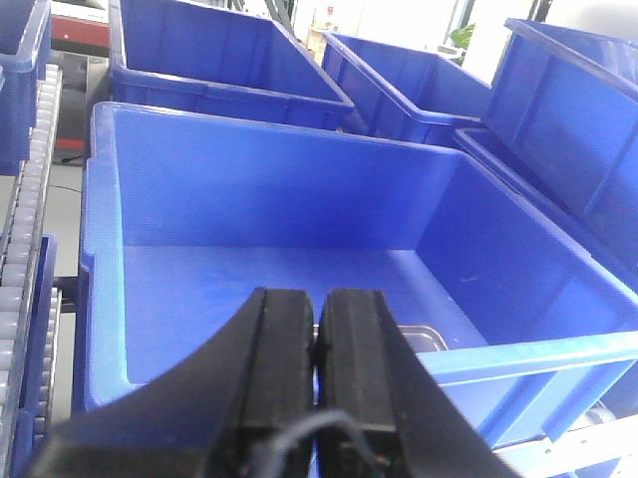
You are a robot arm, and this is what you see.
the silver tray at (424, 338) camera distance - 0.579 m
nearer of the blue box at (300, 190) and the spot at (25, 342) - The spot at (25, 342)
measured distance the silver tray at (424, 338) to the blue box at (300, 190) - 0.226 m
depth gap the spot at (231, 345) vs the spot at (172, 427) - 0.028 m
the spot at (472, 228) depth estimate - 0.639 m
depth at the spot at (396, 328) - 0.100 m
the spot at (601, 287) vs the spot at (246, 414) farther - The spot at (601, 287)
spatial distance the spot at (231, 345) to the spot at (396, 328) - 0.033 m
